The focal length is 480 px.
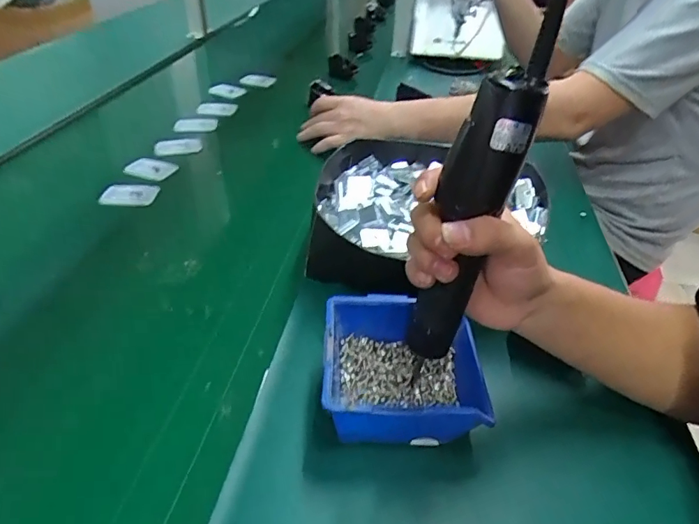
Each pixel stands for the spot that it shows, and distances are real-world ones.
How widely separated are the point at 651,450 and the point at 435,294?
216 millimetres

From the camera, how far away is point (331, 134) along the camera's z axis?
75.9 centimetres

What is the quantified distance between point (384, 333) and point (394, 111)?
0.409 meters

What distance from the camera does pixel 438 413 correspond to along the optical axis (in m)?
0.320

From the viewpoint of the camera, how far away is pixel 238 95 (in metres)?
0.985

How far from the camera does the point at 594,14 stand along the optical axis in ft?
3.141

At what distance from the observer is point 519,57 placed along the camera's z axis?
1.059 metres

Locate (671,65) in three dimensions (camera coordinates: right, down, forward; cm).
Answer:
(41.6, -25.4, 61.6)

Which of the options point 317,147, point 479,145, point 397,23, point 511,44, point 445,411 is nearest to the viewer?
point 479,145

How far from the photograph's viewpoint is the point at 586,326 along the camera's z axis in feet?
1.105

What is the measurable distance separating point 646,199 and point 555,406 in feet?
1.790

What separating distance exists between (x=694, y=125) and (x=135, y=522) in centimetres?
86.8

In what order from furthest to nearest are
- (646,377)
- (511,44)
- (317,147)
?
(511,44)
(317,147)
(646,377)

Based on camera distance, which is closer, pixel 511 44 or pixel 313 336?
pixel 313 336

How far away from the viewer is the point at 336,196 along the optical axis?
536 millimetres

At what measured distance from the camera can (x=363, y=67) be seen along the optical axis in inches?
44.55

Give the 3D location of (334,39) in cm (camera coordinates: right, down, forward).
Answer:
(-6.6, -98.0, 209.4)

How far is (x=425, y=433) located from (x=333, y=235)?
191 mm

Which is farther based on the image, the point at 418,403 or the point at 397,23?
the point at 397,23

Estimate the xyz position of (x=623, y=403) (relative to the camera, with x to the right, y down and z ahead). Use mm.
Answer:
(227, 117, 396)

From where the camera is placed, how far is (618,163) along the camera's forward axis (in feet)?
2.644

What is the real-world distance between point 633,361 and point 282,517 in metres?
0.277

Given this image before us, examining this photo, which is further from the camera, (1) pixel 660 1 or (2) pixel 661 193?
(2) pixel 661 193
